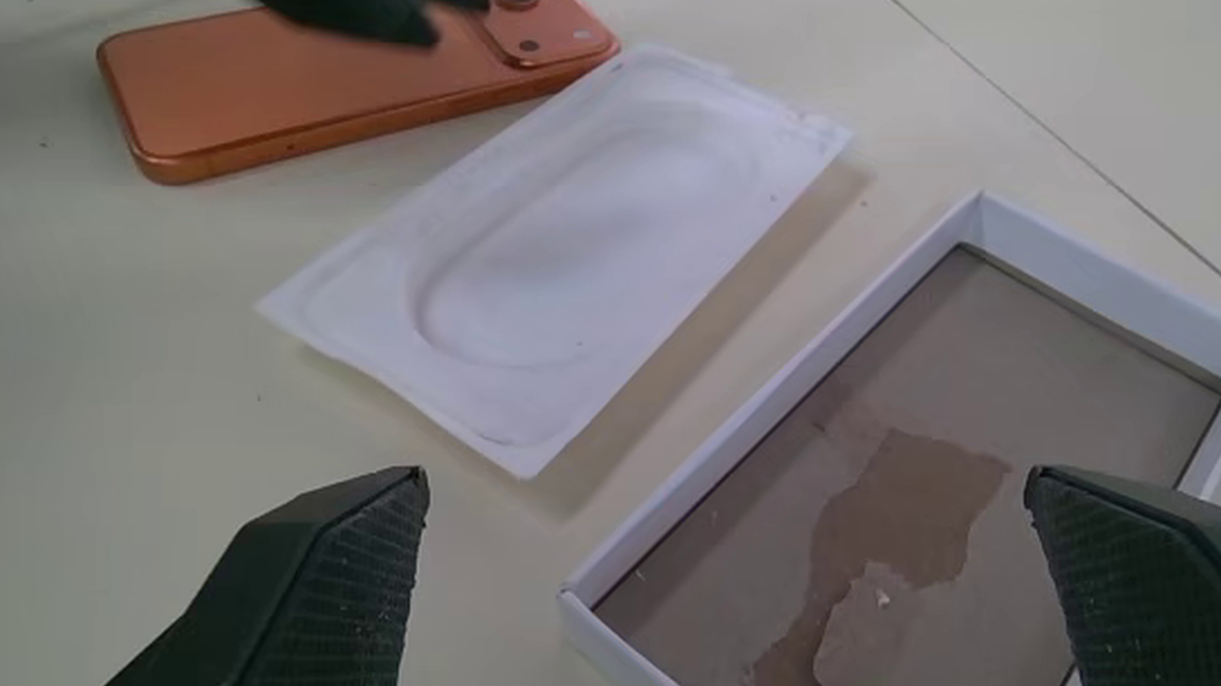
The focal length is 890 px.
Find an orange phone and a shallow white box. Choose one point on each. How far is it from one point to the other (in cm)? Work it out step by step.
Orange phone: pixel (182, 117), depth ≈ 26.3 cm
Shallow white box: pixel (1184, 326), depth ≈ 25.8 cm
Gap across the image ≈ 30.4 cm
Depth gap = 26.3 − 25.8 = 0.5 cm
Distance = √(gap across the image² + depth gap²) = √(30.4² + 0.5²) = 30.4 cm
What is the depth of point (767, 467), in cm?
22.7
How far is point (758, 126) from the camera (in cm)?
30.9
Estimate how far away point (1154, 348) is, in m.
0.265
